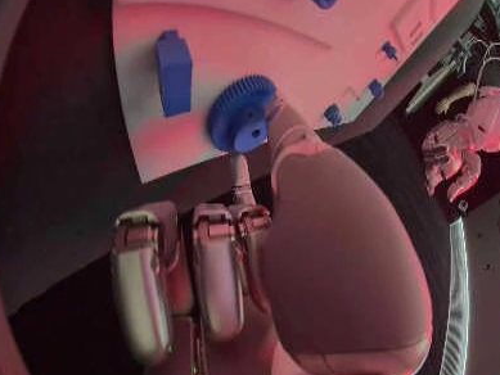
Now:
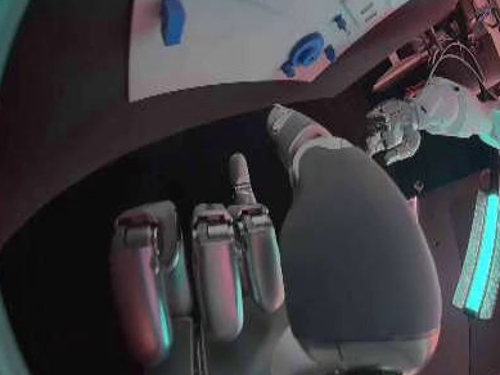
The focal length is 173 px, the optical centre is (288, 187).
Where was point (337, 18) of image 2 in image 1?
[385, 46]
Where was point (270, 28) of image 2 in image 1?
[315, 69]
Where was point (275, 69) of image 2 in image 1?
[319, 118]
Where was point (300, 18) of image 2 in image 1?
[349, 52]
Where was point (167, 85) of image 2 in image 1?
[186, 159]
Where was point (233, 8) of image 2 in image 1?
[266, 44]
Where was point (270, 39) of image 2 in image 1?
[314, 83]
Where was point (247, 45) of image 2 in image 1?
[287, 95]
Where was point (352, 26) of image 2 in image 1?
[400, 52]
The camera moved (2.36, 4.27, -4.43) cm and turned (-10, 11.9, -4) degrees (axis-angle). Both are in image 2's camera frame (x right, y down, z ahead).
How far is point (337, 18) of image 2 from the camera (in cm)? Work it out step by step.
In image 1: (385, 46)
Lens distortion: too large to triangulate
Depth by eye ≈ 20.5 cm
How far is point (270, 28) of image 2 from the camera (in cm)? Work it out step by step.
In image 1: (315, 69)
Lens distortion: too large to triangulate
Depth by eye ≈ 16.8 cm
